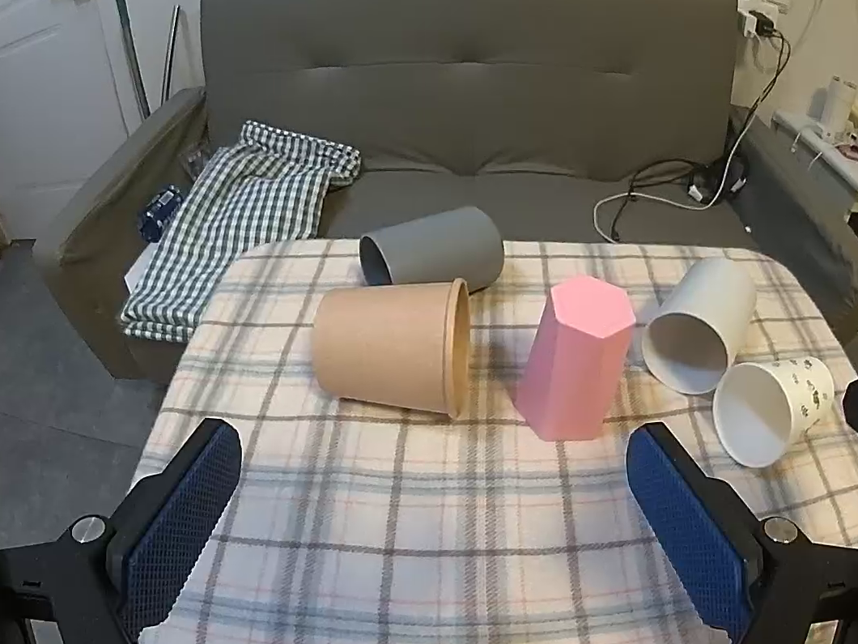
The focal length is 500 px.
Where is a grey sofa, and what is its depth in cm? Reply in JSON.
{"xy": [468, 113], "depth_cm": 94.9}
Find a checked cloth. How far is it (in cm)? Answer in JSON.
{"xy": [241, 219], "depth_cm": 78.5}
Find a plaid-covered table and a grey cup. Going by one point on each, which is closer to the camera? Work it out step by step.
Plaid-covered table: at (419, 559), depth ≈ 24.6 cm
Grey cup: at (433, 257), depth ≈ 36.4 cm
Depths: 24.6 < 36.4
Answer: plaid-covered table
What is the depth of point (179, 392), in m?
0.33
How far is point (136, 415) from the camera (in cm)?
91.4
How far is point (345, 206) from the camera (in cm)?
90.3
